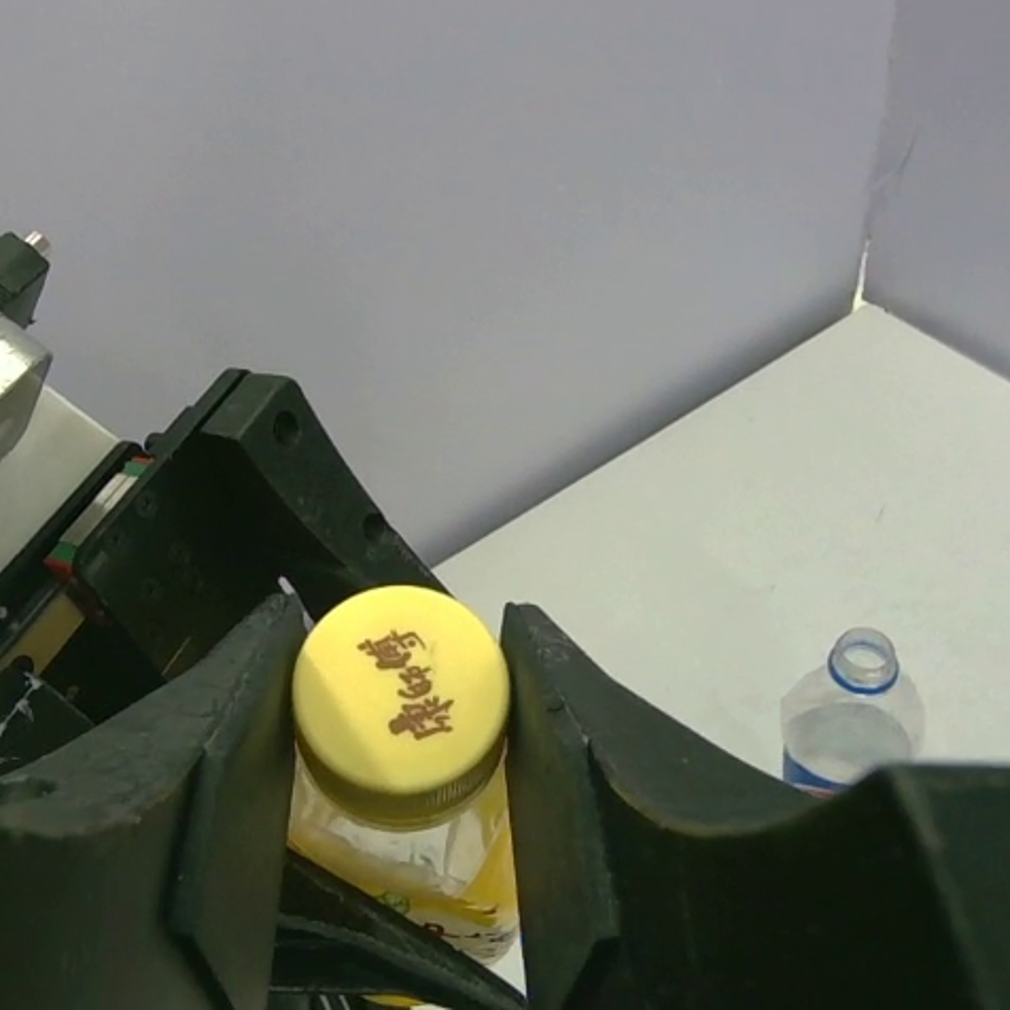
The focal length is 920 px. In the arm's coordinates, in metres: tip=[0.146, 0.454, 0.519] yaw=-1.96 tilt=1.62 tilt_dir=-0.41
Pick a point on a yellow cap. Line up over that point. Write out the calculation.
Yellow cap: at (402, 686)
Going straight down, the gripper lands: below the image
Offset right in the image ≈ 0.004 m
Offset up in the image ≈ -0.024 m, ignoring height (the point only appears above the landing spot because of the viewpoint)
Image right, in the arm's axes = (cos(yaw), sin(yaw)) = (cos(-1.96), sin(-1.96)) = (-0.379, -0.925)
Image up, in the arm's axes = (-sin(yaw), cos(yaw)) = (0.925, -0.379)
Move = offset right * image right + offset up * image up = 0.004 * (-0.379, -0.925) + (-0.024) * (0.925, -0.379) = (-0.024, 0.005) m
Goal = tip + move = (0.146, 0.454) + (-0.024, 0.005) = (0.122, 0.459) m
Distance to move = sqrt((-0.024)^2 + 0.005^2) = 0.025 m
Lined up before the move (within 0.02 m)? 0.025 >= 0.02, so no
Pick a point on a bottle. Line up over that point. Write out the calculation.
Bottle: at (851, 707)
Going straight down, the gripper lands: below the image
Offset right in the image ≈ 0.144 m
Offset up in the image ≈ 0.136 m
Image right, in the arm's axes = (cos(yaw), sin(yaw)) = (cos(-1.96), sin(-1.96)) = (-0.379, -0.925)
Image up, in the arm's axes = (-sin(yaw), cos(yaw)) = (0.925, -0.379)
Move = offset right * image right + offset up * image up = 0.144 * (-0.379, -0.925) + 0.136 * (0.925, -0.379) = (0.071, -0.185) m
Goal = tip + move = (0.146, 0.454) + (0.071, -0.185) = (0.217, 0.269) m
Distance to move = sqrt(0.071^2 + (-0.185)^2) = 0.198 m
Lined up before the move (within 0.02 m)? 0.198 >= 0.02, so no
